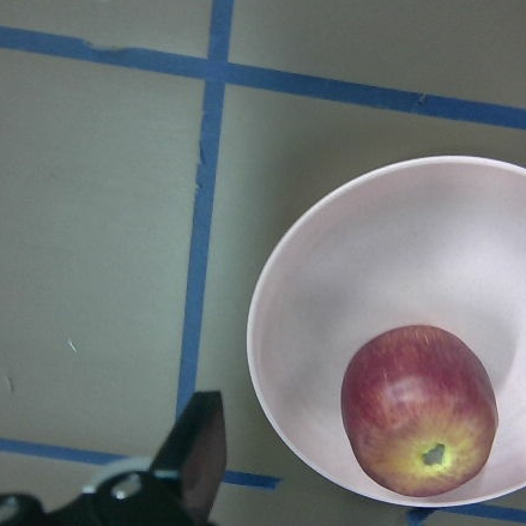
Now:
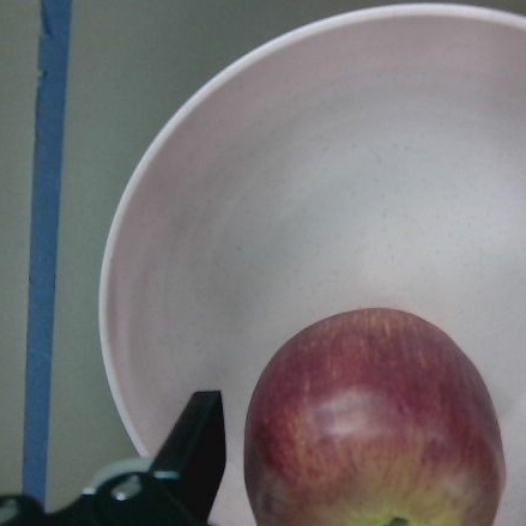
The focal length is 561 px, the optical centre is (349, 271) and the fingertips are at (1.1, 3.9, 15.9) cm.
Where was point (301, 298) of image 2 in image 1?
[365, 320]
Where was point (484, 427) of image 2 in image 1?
[486, 393]
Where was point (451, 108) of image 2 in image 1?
[460, 204]
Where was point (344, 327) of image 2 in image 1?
[400, 340]
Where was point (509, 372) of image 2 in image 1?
[499, 359]
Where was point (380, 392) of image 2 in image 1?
[428, 377]
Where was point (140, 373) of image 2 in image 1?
[267, 370]
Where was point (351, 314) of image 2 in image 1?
[402, 330]
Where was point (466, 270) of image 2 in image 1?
[471, 298]
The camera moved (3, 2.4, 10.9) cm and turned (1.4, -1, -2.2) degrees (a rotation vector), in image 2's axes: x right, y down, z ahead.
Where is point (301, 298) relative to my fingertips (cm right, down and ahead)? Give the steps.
Same point in image 1: (365, 320)
Lens distortion: small
With the camera's turn undone = (365, 320) rotated by (-1.4, 1, 2.2) degrees = (373, 335)
Disparity in x = 373 - 301 = 72 px
Pixels from centre = 373 - 349 = 24 px
Depth = (focal length * move right - pixels from centre * move ahead) / disparity = (561 * 3 - 24 * 10.9) / 72 = (1683 - 261.6) / 72 = 1421.4 / 72 = 19.7 cm
Right of the camera = (x - centre x) * depth / focal length = (301 - 349) * 19.7 / 561 = -1.7 cm
Down from the camera = (y - centre y) * depth / focal length = (298 - 271) * 19.7 / 561 = 0.9 cm
Offset = (right, down, depth) - fingertips = (-1.7, 0.9, 19.7) - (1.1, 3.9, 15.9) = (-2.8, -3.0, 3.8) cm
Would closing now pinch that exact spot? no
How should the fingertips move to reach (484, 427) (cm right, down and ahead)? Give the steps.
Same point in image 1: (486, 393)
Lens distortion: small, but the point shifts too little to triangulate reliably
Depth by eye ~ 14.8 cm
Right of the camera = (x - centre x) * depth / focal length = (484 - 349) * 14.8 / 561 = 3.6 cm
Down from the camera = (y - centre y) * depth / focal length = (427 - 271) * 14.8 / 561 = 4.1 cm
Offset = (right, down, depth) - fingertips = (3.6, 4.1, 14.8) - (1.1, 3.9, 15.9) = (2.5, 0.2, -1.1) cm
Would closing now pinch that exact spot? maybe
